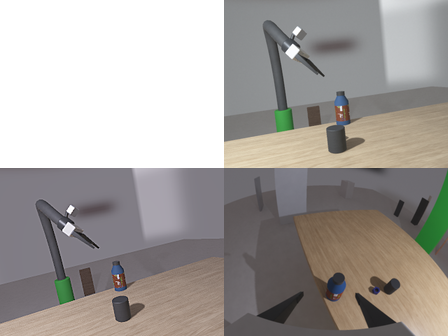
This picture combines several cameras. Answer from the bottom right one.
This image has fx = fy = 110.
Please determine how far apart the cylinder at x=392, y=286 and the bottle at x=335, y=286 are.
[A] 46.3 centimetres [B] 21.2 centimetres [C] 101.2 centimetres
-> B
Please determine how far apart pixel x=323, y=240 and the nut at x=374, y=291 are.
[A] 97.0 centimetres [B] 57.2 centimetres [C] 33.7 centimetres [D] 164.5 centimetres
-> C
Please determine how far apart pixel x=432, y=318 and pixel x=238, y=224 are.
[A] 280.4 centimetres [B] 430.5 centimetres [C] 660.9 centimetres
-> A
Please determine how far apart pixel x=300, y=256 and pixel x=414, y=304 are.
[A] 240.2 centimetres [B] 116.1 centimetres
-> B
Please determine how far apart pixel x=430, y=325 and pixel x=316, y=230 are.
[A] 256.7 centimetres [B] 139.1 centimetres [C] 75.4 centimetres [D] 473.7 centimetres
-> C
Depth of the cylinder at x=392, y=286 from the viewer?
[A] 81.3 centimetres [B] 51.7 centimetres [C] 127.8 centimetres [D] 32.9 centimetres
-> D
